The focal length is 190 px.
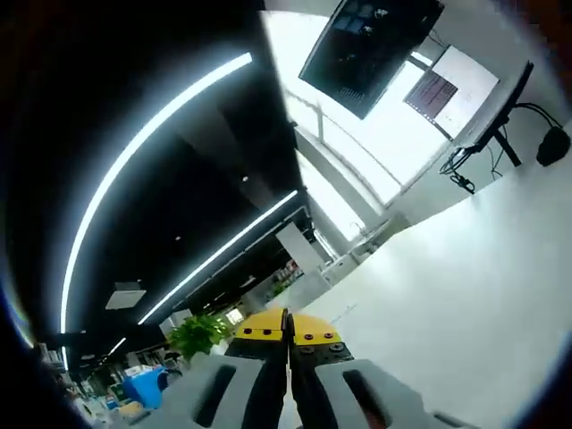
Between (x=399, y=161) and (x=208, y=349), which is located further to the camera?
(x=399, y=161)

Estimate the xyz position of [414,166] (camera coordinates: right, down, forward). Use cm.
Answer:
(88.7, -41.2, 120.0)

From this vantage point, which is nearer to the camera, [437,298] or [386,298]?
[437,298]

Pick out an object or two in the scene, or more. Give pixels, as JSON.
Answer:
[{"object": "hanging screen", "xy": [368, 46]}]

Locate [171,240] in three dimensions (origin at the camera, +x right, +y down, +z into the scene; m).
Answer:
(-2.231, 0.353, 2.812)

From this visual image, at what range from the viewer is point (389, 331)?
0.731 ft

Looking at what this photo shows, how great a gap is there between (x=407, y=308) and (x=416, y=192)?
139.8 centimetres

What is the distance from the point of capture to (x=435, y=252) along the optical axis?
1.073ft

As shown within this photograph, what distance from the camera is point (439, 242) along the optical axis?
0.351 m

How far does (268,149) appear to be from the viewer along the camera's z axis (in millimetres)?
2842

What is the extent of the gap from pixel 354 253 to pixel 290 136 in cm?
204.0

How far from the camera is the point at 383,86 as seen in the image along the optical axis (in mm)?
467

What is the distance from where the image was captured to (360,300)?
0.465 meters

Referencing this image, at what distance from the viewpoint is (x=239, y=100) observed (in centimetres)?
188.2

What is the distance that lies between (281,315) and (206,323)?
918 mm

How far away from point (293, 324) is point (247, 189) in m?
3.314

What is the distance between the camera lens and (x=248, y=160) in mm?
2749

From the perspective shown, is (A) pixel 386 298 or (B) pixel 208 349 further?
(B) pixel 208 349
